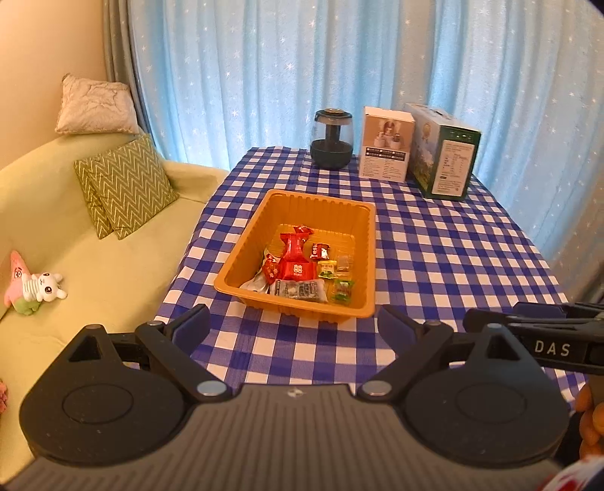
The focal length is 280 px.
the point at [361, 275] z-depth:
414 mm
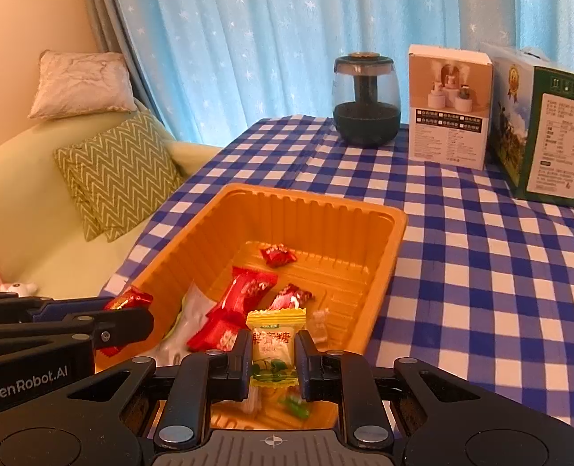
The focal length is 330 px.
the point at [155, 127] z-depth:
1184 mm
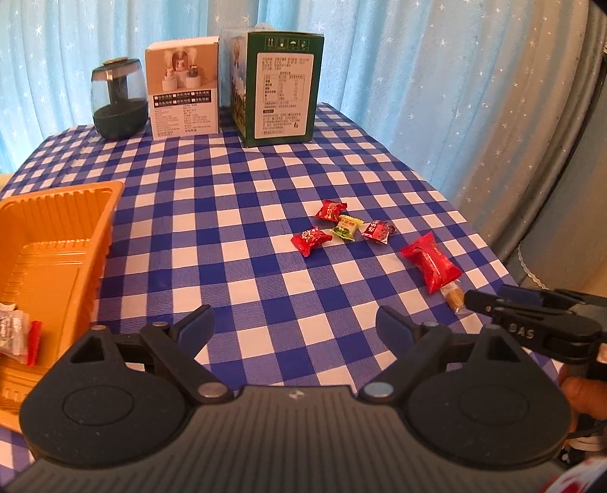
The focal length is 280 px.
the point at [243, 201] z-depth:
360 mm
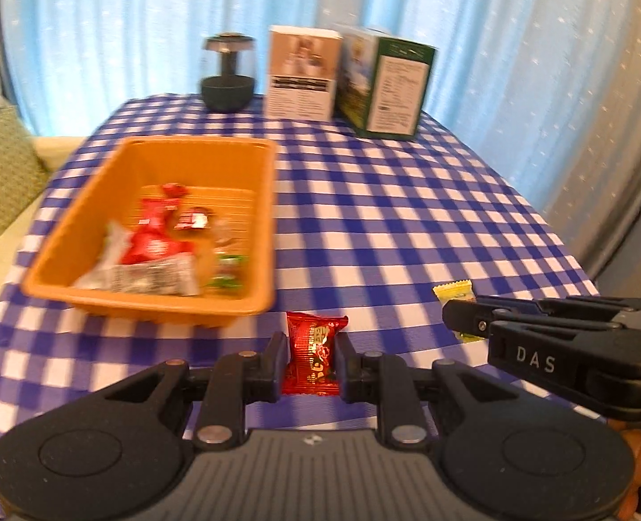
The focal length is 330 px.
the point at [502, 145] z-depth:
894 mm
